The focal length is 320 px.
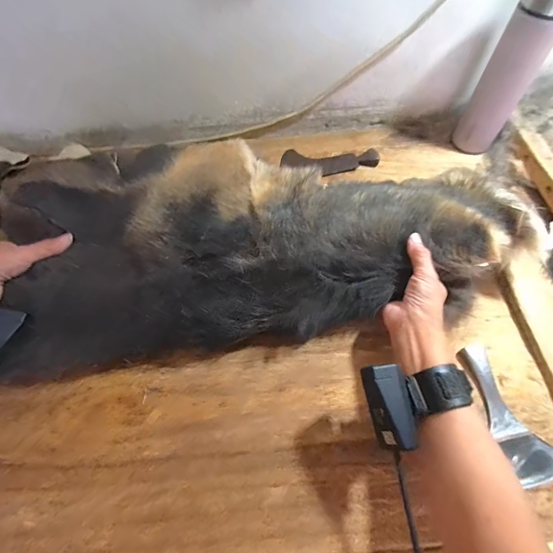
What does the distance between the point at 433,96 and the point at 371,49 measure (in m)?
0.145

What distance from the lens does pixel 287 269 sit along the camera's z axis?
0.353 metres

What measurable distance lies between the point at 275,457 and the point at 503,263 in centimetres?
36.2

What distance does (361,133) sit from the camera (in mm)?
561

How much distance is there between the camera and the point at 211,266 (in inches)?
13.70

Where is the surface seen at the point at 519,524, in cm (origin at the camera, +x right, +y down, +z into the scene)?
(16.9, 17.2, 21.2)

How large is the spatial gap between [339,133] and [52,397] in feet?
1.875

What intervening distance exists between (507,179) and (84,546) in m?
0.691

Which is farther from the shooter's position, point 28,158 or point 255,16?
point 28,158

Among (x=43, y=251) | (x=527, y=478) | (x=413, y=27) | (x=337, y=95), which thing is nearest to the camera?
(x=527, y=478)

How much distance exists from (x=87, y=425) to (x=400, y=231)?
0.400 m

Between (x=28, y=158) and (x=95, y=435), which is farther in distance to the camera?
(x=28, y=158)

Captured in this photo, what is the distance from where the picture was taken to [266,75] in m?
0.484

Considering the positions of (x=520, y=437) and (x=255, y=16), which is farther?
(x=255, y=16)

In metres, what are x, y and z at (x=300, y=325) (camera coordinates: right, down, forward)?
(0.028, 0.053, 0.344)

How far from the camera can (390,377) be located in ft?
0.902

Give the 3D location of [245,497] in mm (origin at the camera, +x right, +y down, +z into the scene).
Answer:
(-29, 215, 310)

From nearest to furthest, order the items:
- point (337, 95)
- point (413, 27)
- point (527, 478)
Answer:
point (527, 478)
point (413, 27)
point (337, 95)

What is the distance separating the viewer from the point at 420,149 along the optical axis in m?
0.529

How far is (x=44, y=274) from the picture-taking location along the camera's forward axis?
37.8cm

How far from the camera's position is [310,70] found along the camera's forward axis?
48.0 centimetres

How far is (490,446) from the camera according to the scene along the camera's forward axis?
241mm

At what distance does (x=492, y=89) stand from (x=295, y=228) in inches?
14.25
